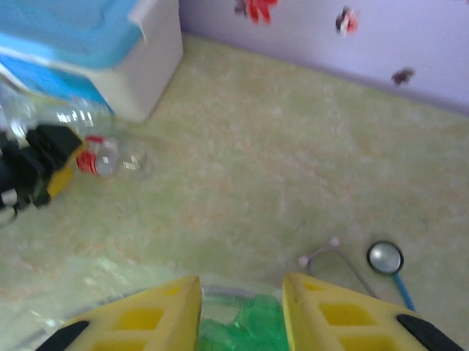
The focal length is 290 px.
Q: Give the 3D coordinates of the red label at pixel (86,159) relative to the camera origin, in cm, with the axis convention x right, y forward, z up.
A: -22.1, 41.8, 2.5
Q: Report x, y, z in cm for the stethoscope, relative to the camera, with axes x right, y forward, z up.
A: 20.5, 39.0, -11.3
